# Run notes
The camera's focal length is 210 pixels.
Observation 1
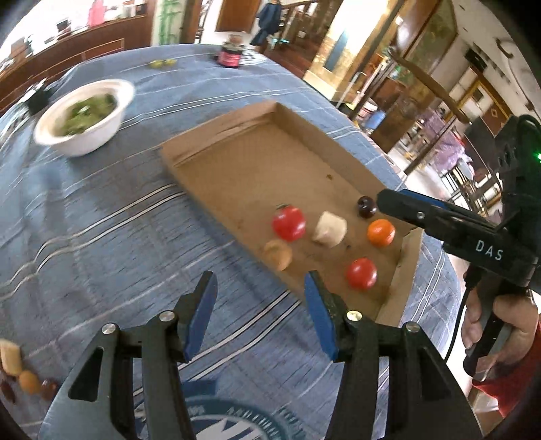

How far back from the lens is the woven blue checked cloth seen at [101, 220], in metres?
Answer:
0.165 meters
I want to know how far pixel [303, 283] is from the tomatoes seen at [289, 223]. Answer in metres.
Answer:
0.060 meters
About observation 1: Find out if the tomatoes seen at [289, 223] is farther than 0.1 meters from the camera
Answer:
yes
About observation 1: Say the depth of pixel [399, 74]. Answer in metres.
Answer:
1.932 meters
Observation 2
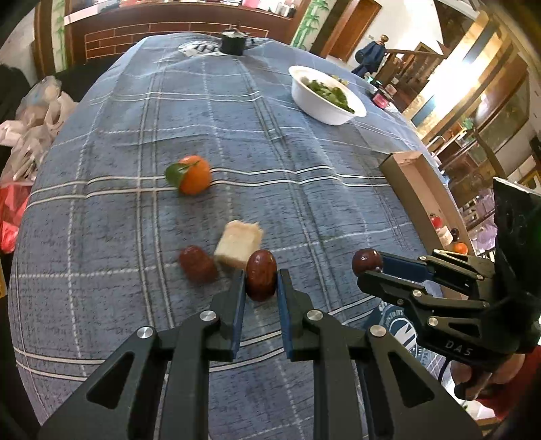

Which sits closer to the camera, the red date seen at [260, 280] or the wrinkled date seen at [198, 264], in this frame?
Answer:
the red date
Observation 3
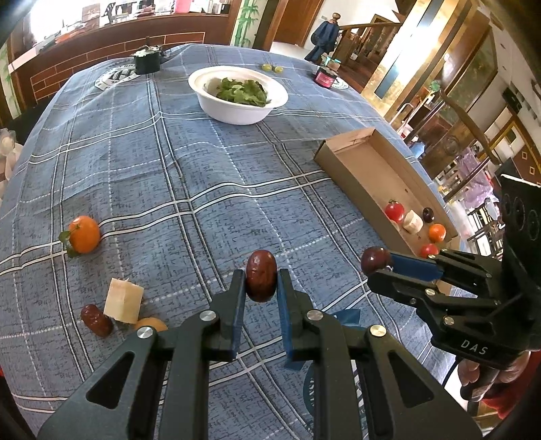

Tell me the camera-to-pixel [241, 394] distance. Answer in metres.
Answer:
0.130 meters
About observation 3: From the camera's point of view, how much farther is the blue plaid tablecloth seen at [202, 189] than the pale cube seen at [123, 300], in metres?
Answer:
0.091 meters
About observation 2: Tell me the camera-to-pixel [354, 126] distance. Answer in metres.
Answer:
0.357 meters
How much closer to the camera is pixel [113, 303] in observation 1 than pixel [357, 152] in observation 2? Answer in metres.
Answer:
0.173 meters
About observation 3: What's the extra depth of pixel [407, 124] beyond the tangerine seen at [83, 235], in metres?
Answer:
1.702 meters
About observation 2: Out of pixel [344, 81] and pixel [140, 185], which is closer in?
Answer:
pixel [140, 185]
